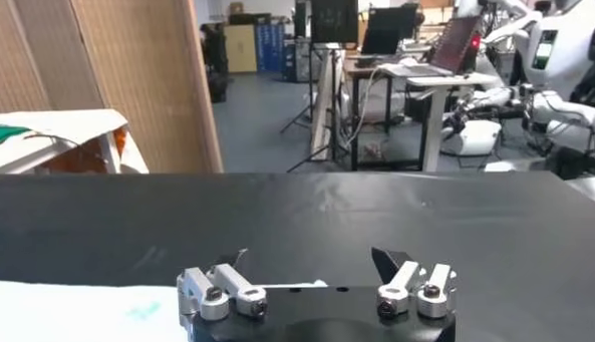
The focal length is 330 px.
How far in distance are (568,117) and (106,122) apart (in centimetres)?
166.8

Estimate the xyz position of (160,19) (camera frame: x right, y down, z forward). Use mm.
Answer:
(-722, -794, 1736)

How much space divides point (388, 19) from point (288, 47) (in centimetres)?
329.9

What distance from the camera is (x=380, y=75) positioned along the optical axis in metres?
2.002

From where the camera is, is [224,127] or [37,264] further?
[224,127]

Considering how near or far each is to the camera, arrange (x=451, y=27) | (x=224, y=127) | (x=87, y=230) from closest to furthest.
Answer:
(x=87, y=230) < (x=451, y=27) < (x=224, y=127)

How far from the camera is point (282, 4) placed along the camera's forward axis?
629.8cm

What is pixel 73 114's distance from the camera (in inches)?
44.71

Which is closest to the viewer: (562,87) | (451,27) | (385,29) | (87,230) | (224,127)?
(87,230)

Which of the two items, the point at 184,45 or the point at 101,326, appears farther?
the point at 184,45

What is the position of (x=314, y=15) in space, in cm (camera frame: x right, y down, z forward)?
(10.5, -96.0, 205.5)

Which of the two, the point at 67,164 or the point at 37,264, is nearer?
the point at 37,264

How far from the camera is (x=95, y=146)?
1232 mm

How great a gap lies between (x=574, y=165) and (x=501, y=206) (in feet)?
5.373

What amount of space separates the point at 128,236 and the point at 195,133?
1.670 m

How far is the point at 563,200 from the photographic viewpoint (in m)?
0.480

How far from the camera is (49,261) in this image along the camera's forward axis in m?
0.407

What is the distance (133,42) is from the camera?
67.77 inches

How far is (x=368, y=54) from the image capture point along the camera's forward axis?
2.913 meters

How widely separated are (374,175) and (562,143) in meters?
1.458

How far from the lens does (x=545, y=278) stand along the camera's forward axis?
1.124ft

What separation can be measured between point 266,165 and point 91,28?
4.925 feet

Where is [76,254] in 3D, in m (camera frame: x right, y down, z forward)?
(-0.285, 0.108, 0.419)
